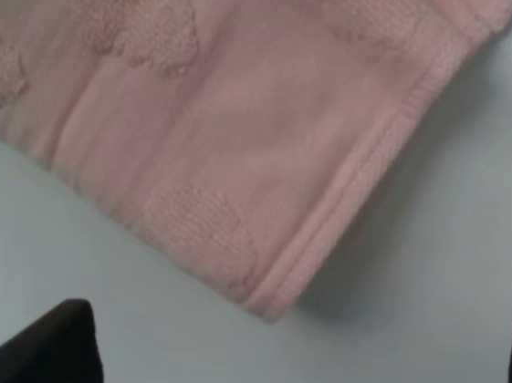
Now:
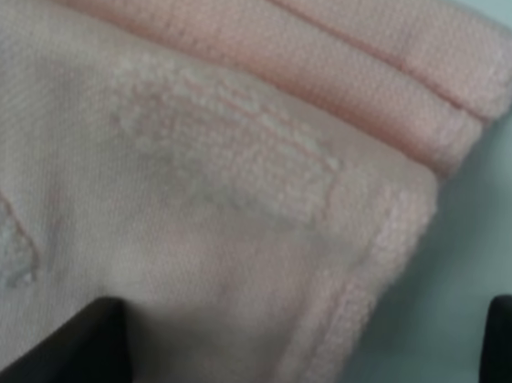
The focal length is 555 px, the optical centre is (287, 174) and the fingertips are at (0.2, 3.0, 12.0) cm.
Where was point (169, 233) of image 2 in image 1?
[297, 53]
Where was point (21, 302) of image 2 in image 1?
[166, 89]
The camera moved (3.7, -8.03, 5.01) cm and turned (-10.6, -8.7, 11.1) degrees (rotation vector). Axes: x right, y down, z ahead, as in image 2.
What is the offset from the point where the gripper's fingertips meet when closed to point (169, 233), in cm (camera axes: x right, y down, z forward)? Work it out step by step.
Same point in image 1: (297, 53)
Lens distortion: small
With the camera's turn undone = (297, 53) rotated by (10.6, 8.7, -11.1) degrees = (349, -70)
Disparity in y = -70 − 233 = -303 px
Pixels from centre = -70 − 174 = -244 px
Depth = (focal length × move down − pixels from centre × move ahead) / disparity = (555 × (-8.03) − (-244) × 5.01) / (-303) = (-4456.65 − (-1222.44)) / (-303) = -3234.21 / (-303) = 10.7 cm
Right of the camera = (x − centre x) × depth / focal length = (169 − 287) × 10.7 / 555 = -2.3 cm
Down from the camera = (y − centre y) × depth / focal length = (233 − 174) × 10.7 / 555 = 1.1 cm
Offset = (right, down, depth) − fingertips = (-2.3, 1.1, 10.7) − (0.2, 3.0, 12.0) = (-2.5, -1.9, -1.3) cm
Is that point where the fingertips would close? no
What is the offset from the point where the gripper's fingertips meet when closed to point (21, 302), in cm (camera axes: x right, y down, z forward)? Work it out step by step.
Same point in image 1: (166, 89)
Lens distortion: small
With the camera's turn undone = (166, 89) rotated by (10.6, 8.7, -11.1) degrees = (224, 1)
Disparity in y = 1 − 302 = -301 px
Pixels from centre = 1 − 174 = -173 px
Depth = (focal length × move down − pixels from centre × move ahead) / disparity = (555 × (-8.03) − (-173) × 5.01) / (-301) = (-4456.65 − (-866.73)) / (-301) = -3589.92 / (-301) = 11.9 cm
Right of the camera = (x − centre x) × depth / focal length = (21 − 287) × 11.9 / 555 = -5.7 cm
Down from the camera = (y − centre y) × depth / focal length = (302 − 174) × 11.9 / 555 = 2.7 cm
Offset = (right, down, depth) − fingertips = (-5.7, 2.7, 11.9) − (0.2, 3.0, 12.0) = (-5.9, -0.3, -0.1) cm
Is that point where the fingertips would close? no
